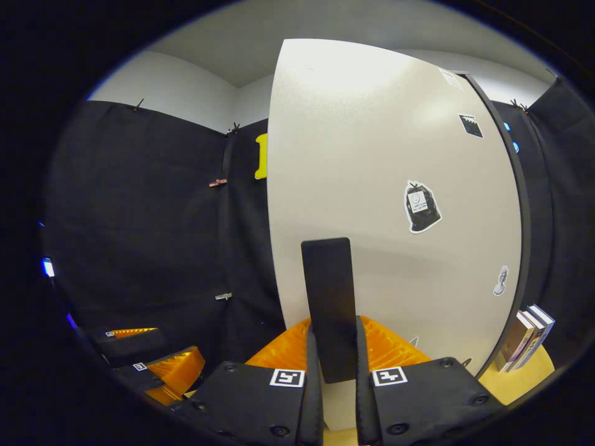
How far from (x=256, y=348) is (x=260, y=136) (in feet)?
4.083

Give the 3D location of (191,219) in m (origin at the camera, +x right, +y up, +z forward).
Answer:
(-0.528, 0.022, 0.879)

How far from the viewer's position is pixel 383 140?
0.142m

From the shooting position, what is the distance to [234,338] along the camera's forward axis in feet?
2.766

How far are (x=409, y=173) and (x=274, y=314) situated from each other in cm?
89.2

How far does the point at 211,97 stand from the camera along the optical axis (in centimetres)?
95.1

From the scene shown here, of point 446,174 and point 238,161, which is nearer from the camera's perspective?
point 446,174

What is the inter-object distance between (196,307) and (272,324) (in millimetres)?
418

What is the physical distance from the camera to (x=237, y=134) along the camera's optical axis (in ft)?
3.248

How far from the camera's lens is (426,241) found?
0.129 meters

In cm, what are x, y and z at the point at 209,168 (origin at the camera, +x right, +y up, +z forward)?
(-46.2, 30.8, 91.1)

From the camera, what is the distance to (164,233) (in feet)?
2.888

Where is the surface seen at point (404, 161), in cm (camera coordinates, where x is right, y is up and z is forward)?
(8.5, 5.8, 13.7)

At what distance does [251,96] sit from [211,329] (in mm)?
1583

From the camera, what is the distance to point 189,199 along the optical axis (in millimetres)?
887

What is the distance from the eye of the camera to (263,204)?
0.909 metres

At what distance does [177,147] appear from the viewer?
91.1 cm

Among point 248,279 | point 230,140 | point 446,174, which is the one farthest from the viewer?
point 230,140

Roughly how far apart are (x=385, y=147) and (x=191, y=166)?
3.353 feet

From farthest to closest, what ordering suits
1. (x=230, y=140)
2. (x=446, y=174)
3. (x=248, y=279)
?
(x=230, y=140), (x=248, y=279), (x=446, y=174)

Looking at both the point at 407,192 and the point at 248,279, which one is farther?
the point at 248,279

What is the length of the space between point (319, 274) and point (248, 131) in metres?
1.093

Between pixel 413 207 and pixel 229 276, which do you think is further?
pixel 229 276
